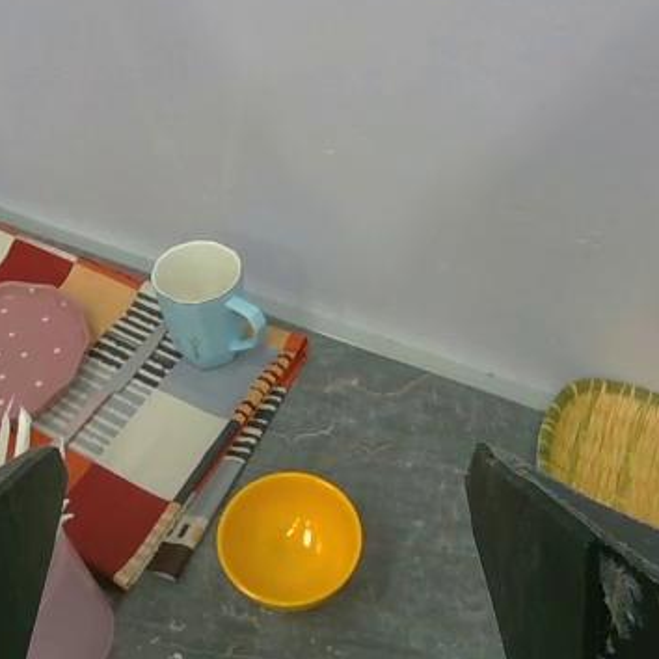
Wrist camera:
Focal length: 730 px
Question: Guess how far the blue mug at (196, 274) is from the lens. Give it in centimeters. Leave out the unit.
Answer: 69.3

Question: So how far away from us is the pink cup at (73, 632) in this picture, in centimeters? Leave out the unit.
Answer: 50.5

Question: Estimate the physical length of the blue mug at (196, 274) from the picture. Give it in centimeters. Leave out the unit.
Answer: 12.1

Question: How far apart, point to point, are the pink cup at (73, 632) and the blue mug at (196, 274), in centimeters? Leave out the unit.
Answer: 33.7

